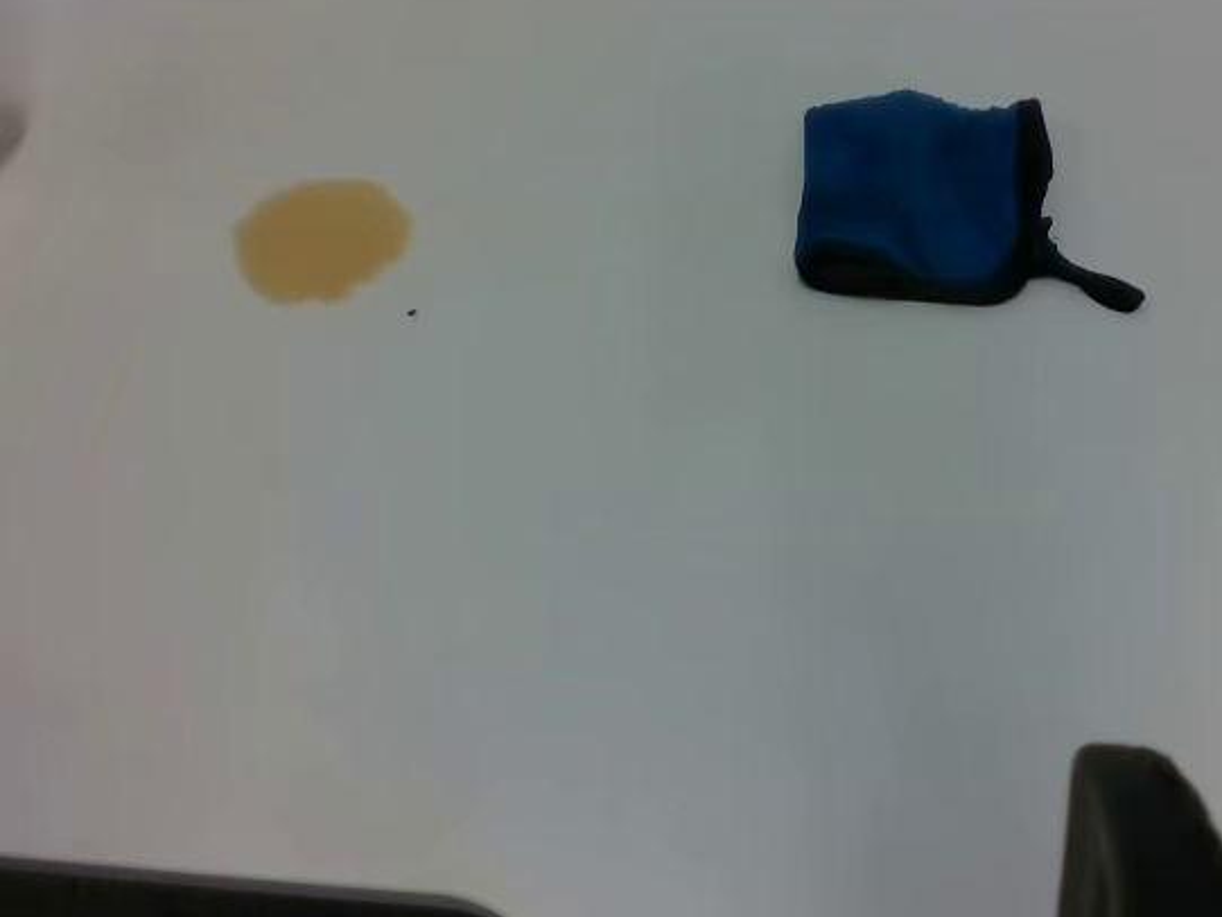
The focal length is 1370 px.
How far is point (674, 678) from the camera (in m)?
0.512
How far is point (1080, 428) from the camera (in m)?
0.567
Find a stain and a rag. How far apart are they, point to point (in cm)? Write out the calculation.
Stain: at (324, 242), depth ~ 61.9 cm
Rag: at (927, 193), depth ~ 61.4 cm
Offset across the image ~ 27.1 cm
Depth offset = 61.9 - 61.4 = 0.5 cm
Straight-line distance = sqrt(offset across the image**2 + depth offset**2) = sqrt(27.1**2 + 0.5**2) = 27.1 cm
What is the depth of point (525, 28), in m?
0.689
